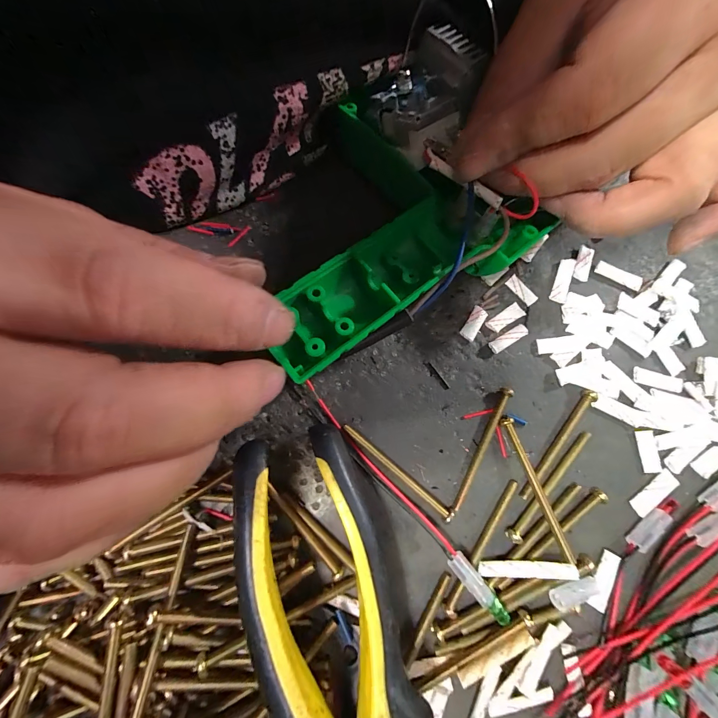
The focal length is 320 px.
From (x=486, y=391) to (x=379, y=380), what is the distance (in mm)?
50

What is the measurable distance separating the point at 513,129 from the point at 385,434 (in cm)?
12.1

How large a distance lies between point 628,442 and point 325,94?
20.8cm

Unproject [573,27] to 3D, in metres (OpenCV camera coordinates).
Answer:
(0.073, -0.113, 0.109)

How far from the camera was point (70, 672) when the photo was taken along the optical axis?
9.9 cm

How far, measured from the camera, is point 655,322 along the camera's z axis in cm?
15.2

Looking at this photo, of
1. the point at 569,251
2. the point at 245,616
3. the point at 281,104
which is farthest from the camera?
the point at 569,251

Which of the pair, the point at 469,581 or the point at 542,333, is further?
the point at 542,333

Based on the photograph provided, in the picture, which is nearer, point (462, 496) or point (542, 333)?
point (462, 496)

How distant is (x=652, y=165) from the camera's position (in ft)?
0.36

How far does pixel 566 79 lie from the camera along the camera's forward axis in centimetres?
9.4

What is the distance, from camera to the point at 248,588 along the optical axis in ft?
0.32

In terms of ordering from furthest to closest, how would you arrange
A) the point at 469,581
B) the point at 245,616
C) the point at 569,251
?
1. the point at 569,251
2. the point at 469,581
3. the point at 245,616

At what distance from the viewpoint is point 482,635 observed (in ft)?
0.39

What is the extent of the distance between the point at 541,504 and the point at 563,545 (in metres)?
0.01

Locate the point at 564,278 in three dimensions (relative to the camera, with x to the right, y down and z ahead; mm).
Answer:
(103, -40, 160)

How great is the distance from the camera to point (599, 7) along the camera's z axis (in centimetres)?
10.2

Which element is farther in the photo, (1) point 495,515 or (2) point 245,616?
(1) point 495,515

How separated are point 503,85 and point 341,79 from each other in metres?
0.07

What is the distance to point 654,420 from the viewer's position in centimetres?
13.9

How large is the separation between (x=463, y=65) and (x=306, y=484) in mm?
196

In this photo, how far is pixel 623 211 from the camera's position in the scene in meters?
0.11

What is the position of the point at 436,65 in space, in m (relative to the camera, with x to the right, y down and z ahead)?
(0.036, -0.137, 0.149)
